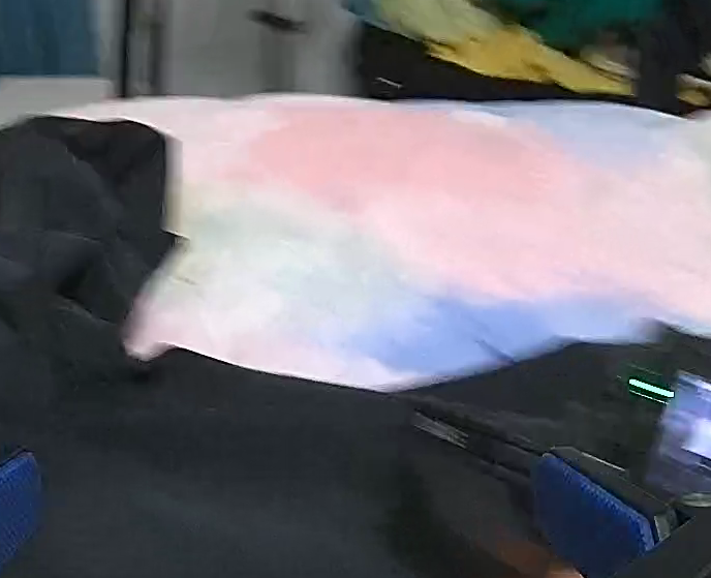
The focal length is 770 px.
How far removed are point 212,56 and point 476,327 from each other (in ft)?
5.235

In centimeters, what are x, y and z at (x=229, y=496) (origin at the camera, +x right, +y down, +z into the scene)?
(-8.0, 13.5, 48.7)

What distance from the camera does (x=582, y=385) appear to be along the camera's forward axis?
0.582m

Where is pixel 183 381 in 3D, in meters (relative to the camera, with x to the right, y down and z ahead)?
(-0.127, 0.069, 0.565)

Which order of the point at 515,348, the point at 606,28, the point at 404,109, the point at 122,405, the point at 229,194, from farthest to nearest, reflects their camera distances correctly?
the point at 606,28 > the point at 404,109 > the point at 229,194 > the point at 515,348 > the point at 122,405

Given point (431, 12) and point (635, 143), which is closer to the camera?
point (635, 143)

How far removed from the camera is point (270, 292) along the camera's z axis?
2.364 feet

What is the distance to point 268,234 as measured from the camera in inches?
31.22

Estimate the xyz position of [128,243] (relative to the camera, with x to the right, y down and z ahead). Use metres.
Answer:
(-0.208, -0.042, 0.692)

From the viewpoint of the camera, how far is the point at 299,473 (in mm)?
507

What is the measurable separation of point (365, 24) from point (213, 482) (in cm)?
160.0

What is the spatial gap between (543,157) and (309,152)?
0.286 m

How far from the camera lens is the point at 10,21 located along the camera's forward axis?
6.547 ft

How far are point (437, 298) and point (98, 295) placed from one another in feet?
0.991

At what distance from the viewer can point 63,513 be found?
0.464 m

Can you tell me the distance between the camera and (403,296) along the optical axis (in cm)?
71.3

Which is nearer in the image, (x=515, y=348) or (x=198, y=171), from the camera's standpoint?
(x=515, y=348)

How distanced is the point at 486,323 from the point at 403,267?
108 millimetres

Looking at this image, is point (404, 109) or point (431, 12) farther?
point (431, 12)

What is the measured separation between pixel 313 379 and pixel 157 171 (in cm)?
30.6

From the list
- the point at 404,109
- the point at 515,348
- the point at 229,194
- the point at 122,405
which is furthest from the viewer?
the point at 404,109

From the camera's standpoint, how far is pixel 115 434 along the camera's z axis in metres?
0.517

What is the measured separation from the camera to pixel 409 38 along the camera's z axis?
1.796m
